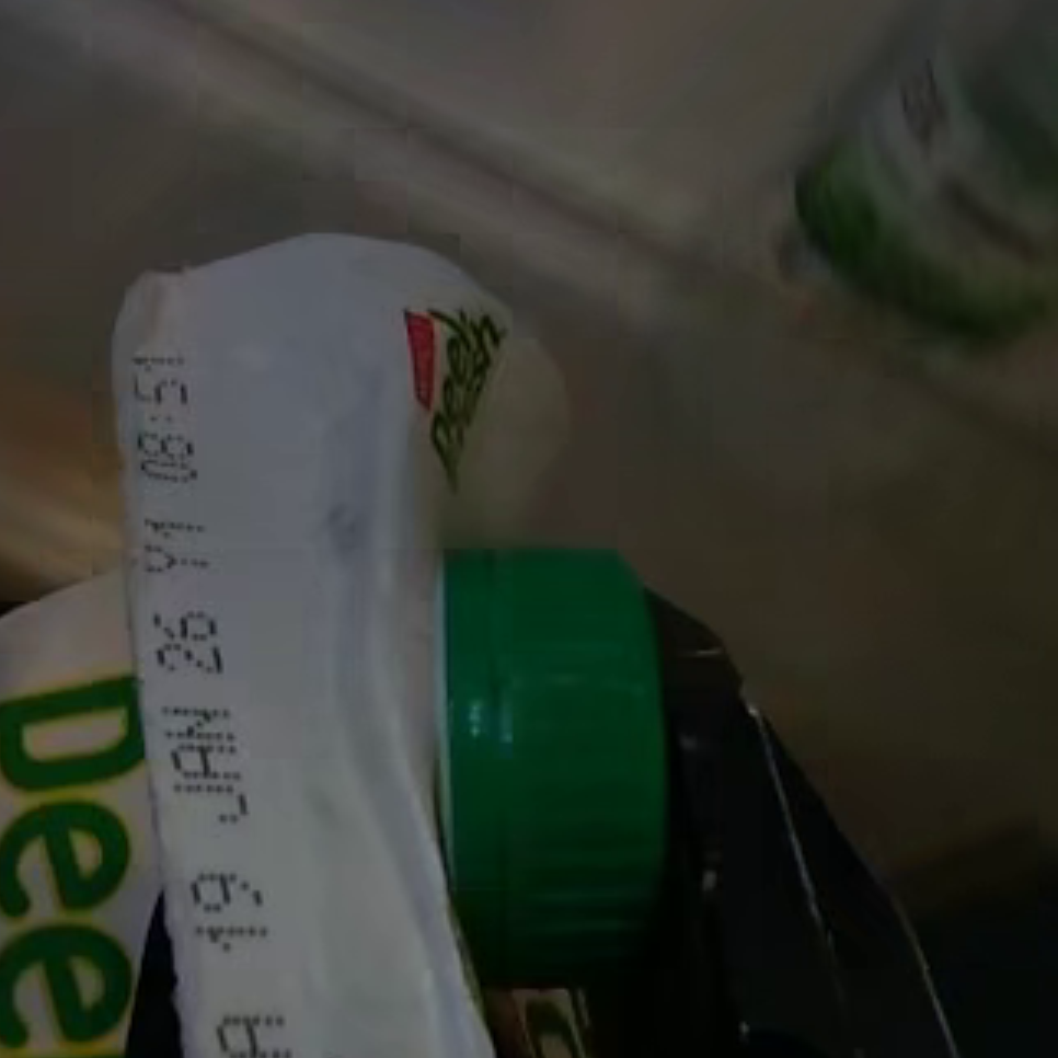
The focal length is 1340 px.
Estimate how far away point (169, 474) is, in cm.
7.9
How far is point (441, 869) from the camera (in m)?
0.070
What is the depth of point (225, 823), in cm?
6.7
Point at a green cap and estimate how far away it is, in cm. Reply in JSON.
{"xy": [556, 777], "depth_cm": 7.3}
